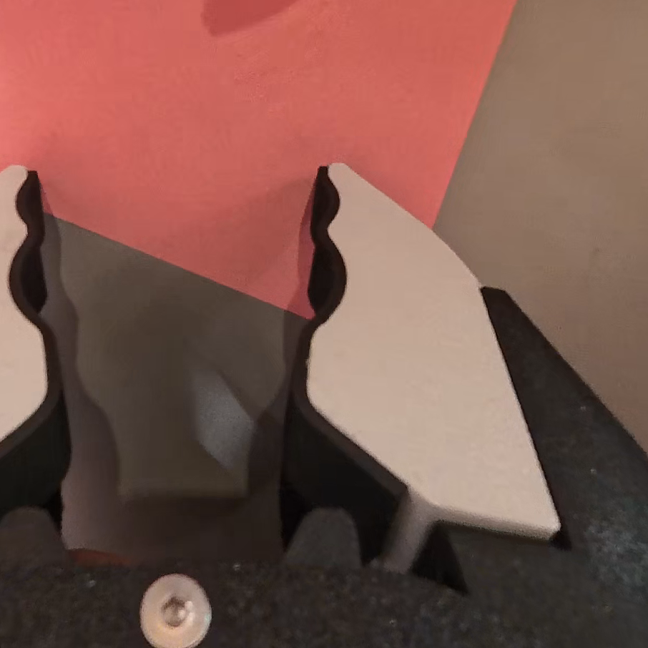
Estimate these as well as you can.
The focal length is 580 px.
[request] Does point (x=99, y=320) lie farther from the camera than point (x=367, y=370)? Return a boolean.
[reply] True
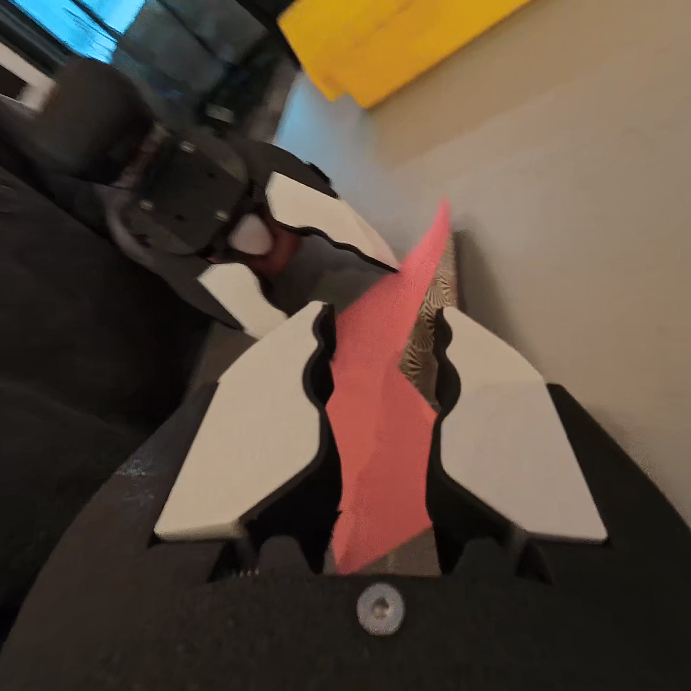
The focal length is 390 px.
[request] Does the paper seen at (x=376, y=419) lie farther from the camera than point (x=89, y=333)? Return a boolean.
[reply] False
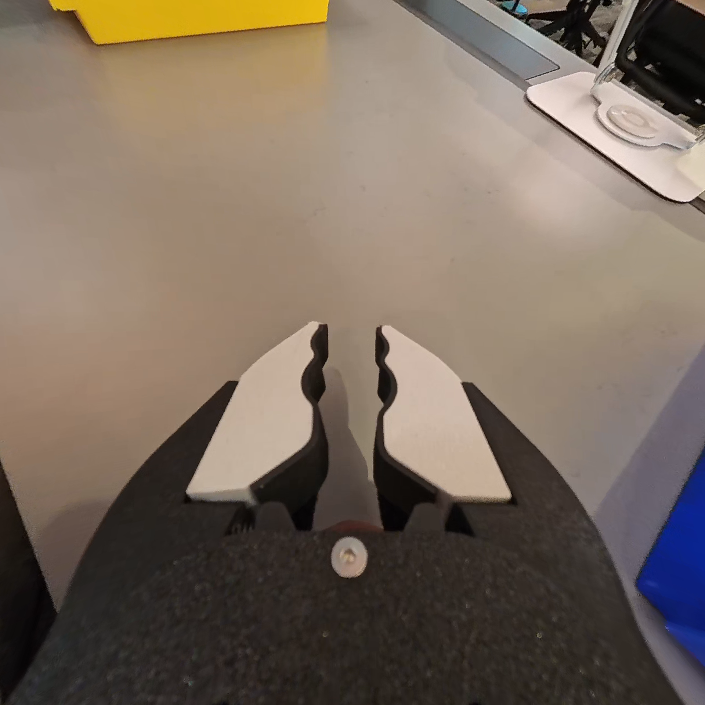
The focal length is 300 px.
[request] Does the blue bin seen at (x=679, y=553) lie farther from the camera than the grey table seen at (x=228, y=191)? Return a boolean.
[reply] False
